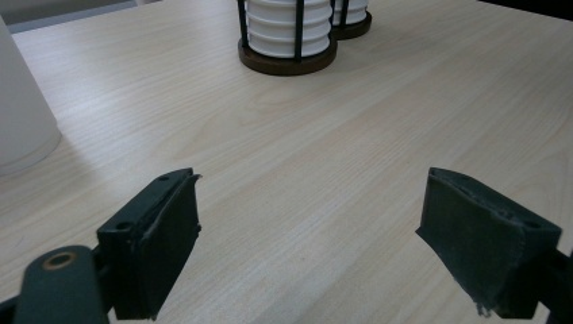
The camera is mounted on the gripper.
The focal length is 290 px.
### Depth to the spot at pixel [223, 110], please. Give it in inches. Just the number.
10

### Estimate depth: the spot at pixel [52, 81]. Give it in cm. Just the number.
28

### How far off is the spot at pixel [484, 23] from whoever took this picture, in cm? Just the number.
38

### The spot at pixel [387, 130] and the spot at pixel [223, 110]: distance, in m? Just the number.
0.13

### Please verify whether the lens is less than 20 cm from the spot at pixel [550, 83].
no

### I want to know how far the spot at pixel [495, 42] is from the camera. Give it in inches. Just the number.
13

